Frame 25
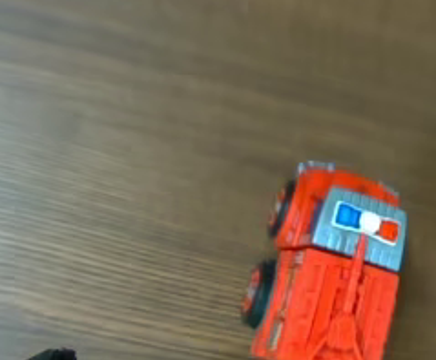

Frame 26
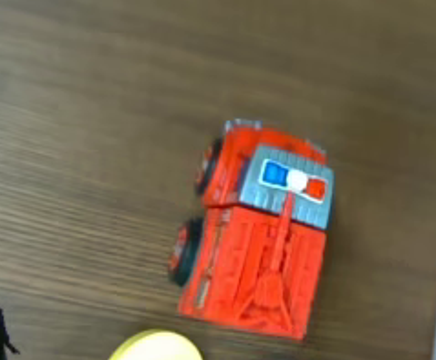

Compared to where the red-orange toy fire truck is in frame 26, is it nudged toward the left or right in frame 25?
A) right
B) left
A)
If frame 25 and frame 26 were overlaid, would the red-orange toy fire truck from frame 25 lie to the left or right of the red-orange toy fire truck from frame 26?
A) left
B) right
B)
